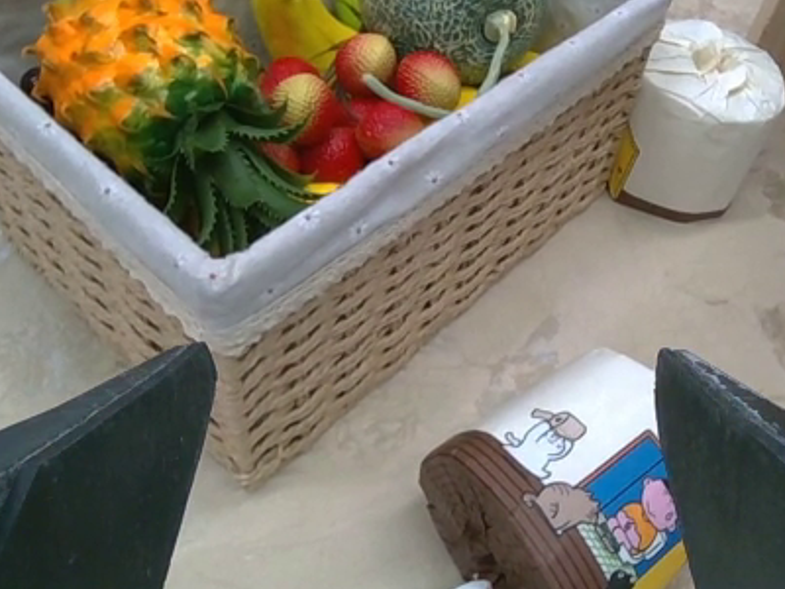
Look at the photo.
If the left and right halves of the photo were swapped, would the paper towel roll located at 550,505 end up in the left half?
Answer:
Yes.
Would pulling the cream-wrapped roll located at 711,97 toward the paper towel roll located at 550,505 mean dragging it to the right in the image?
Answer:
No.
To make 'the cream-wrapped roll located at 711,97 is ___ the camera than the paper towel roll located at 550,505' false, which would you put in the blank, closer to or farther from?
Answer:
Closer to.
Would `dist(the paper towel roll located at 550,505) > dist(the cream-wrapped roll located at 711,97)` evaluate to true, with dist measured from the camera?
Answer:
No.
